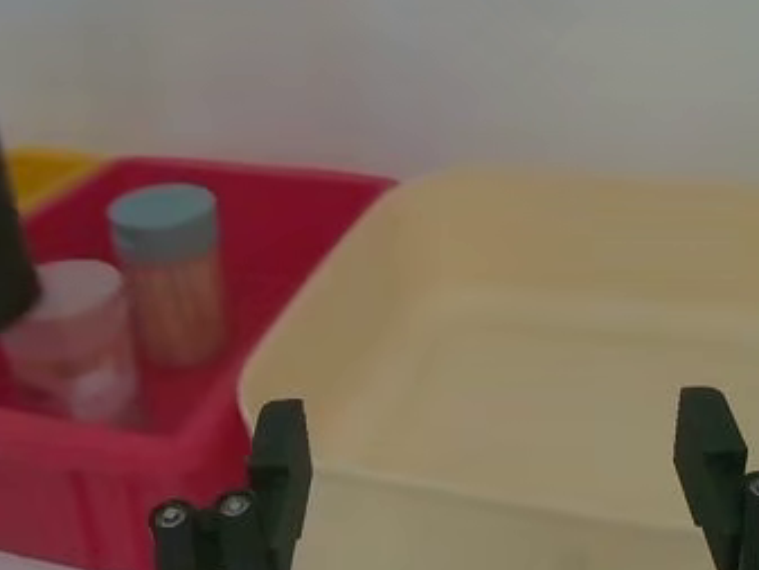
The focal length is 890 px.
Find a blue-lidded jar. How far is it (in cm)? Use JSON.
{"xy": [163, 271], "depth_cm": 41.4}
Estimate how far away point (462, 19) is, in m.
0.509
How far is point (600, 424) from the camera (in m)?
0.402
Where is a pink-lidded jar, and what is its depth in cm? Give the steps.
Pixel: (75, 334)
Opposite edges: (51, 397), (118, 272)
Size in the image = sqrt((118 - 51)^2 + (397 - 272)^2) = 142 px
True size ≈ 5.8 cm
Distance = focal length * true size / size in the image = 890 * 5.8 / 142 = 36.4 cm
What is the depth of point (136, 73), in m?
0.581
